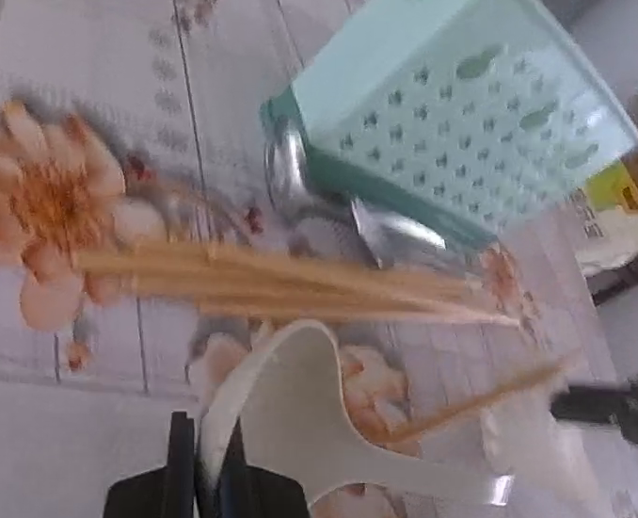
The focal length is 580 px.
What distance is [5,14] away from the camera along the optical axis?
209mm

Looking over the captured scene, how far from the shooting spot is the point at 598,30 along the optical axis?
6.239ft

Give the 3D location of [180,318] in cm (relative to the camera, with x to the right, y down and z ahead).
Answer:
(-4.7, 2.0, 19.0)

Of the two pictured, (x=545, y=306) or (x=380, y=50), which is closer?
(x=380, y=50)

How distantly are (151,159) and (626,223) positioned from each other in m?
1.404

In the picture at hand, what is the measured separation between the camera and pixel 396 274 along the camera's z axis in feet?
0.980

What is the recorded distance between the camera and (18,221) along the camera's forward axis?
165 mm

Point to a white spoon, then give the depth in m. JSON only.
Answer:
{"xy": [308, 404], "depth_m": 0.160}

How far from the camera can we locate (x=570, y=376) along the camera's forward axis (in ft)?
1.400

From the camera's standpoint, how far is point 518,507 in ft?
0.919

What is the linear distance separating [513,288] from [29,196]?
0.350m

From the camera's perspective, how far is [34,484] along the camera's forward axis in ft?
0.415

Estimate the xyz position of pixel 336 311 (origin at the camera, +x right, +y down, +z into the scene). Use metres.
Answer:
(0.008, 0.022, 0.250)

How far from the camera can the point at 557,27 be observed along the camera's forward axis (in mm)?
229

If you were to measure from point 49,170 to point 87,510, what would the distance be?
11.6cm

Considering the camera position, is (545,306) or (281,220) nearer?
(281,220)

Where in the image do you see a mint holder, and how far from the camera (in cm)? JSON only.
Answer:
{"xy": [468, 131], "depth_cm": 28.2}

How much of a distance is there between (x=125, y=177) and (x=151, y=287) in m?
0.049

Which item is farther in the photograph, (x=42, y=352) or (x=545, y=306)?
(x=545, y=306)
